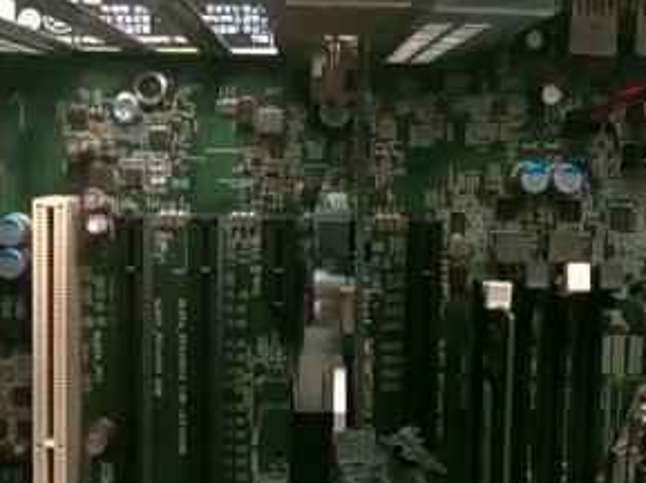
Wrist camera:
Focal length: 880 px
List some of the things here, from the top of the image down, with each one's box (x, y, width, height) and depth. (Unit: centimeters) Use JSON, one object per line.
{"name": "black memory slot", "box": [262, 217, 42, 130], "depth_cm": 24.7}
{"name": "black memory slot", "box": [402, 219, 41, 228], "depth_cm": 24.9}

